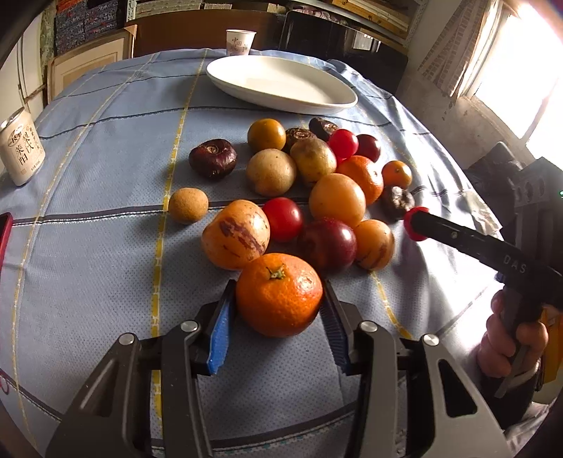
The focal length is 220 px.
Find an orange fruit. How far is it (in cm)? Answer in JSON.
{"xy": [278, 288], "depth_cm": 9.5}
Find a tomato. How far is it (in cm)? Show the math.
Pixel: (284, 215)
Endpoints: (278, 197), (290, 240)
Apparent size = √((290 − 278)² + (240 − 197)²) = 45 px
True size ≈ 3.1 cm
Distance from the camera = focal length × true size ÷ apparent size = 220 × 3.1 ÷ 45 = 15.2 cm
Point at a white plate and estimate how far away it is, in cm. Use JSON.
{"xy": [278, 83], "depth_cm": 33.2}
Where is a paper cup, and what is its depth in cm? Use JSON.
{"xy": [241, 48], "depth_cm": 37.3}
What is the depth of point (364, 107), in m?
0.37
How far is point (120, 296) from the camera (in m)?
0.11
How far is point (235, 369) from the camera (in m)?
0.10
